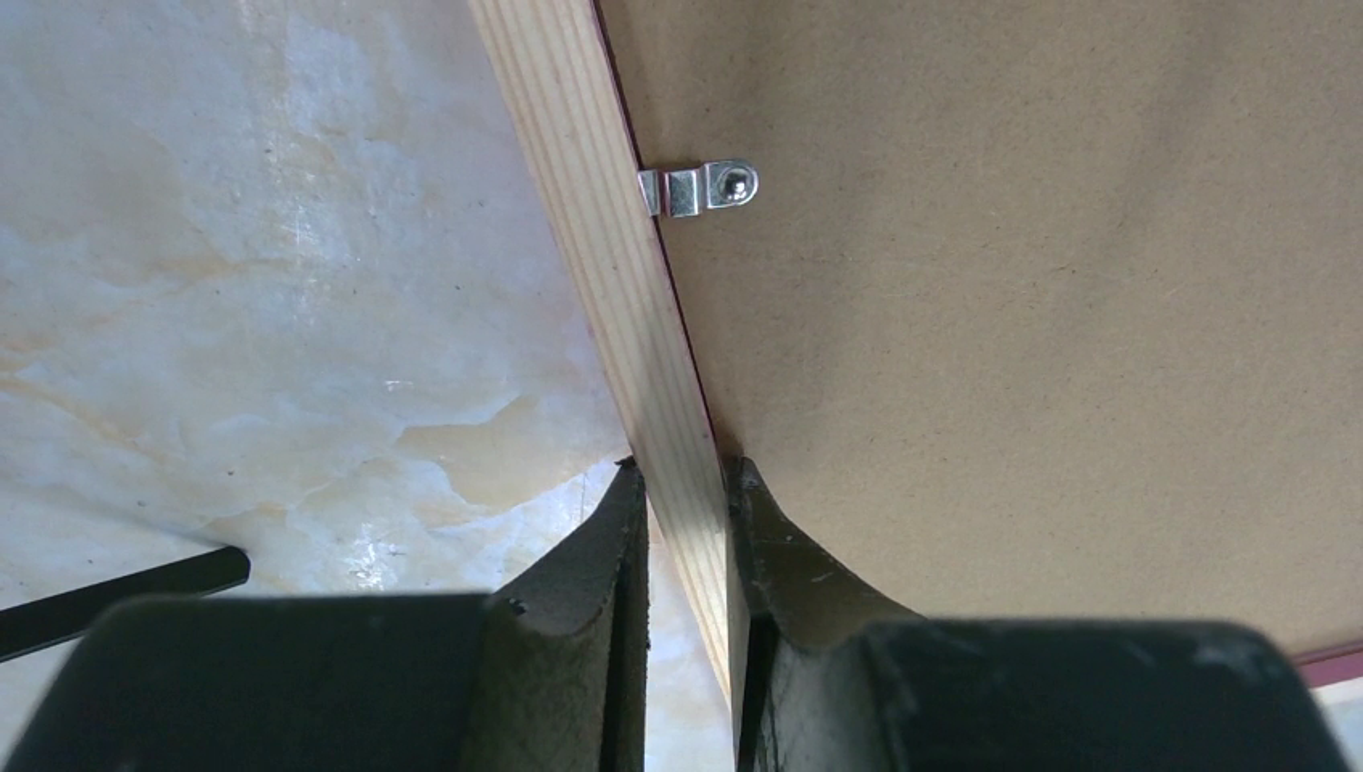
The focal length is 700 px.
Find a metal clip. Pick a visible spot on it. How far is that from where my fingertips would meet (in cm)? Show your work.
Where the fingertips would meet: at (693, 476), depth ~ 14.9 cm
Metal clip: at (679, 193), depth ~ 12.2 cm
Ahead = object depth - fingertip depth = 12.2 - 14.9 = -2.7 cm
Right of the fingertips ~ -0.2 cm
Down from the fingertips ~ -5.3 cm
Total distance = sqrt(ahead**2 + right**2 + down**2) = sqrt((-2.7)**2 + (-0.2)**2 + (-5.3)**2) = 6.0 cm
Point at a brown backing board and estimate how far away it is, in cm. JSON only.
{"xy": [1024, 293], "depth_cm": 14.0}
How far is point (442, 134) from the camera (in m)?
0.11
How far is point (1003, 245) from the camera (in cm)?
13.4
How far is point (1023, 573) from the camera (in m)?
0.19
